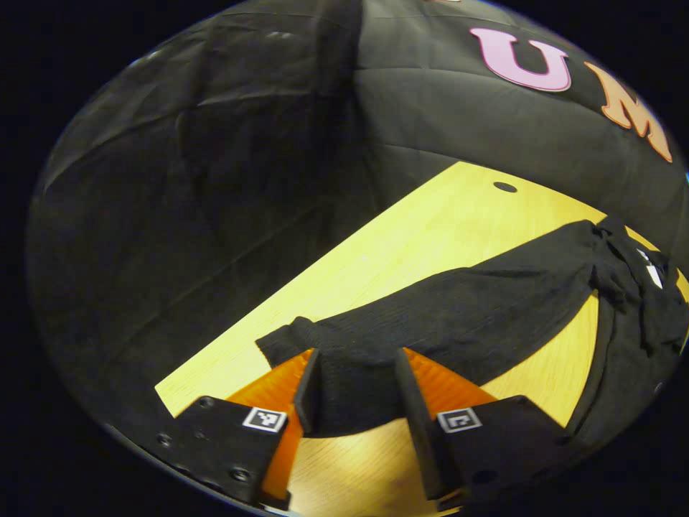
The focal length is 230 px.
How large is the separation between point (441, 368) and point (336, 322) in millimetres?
79

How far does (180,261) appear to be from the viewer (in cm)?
33.0

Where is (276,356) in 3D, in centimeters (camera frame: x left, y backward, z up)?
(4.6, -13.2, -7.3)

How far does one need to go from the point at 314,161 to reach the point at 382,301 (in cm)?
50.7

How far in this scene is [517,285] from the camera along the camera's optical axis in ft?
0.52

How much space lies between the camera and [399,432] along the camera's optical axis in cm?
8.6

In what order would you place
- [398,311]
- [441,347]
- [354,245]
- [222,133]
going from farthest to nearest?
[222,133], [354,245], [398,311], [441,347]

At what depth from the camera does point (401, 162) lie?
66.1 centimetres

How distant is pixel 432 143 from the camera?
1.824ft

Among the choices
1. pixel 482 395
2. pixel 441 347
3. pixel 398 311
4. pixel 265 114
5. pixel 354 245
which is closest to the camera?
pixel 482 395

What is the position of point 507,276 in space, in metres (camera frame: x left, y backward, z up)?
(-0.148, -0.168, -0.019)

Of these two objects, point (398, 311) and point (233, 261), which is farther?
point (233, 261)

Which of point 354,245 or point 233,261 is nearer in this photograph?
point 354,245

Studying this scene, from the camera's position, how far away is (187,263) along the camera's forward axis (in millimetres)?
344

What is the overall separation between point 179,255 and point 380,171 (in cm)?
67.6

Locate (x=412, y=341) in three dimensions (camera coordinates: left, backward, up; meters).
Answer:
(-0.044, -0.135, -0.062)

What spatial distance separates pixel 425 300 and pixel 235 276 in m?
0.41

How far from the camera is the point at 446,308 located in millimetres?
152

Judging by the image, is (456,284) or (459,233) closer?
(456,284)

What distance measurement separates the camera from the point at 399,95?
0.51 meters

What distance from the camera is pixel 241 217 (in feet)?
1.37

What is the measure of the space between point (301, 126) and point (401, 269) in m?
0.48

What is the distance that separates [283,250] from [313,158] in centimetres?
27.8
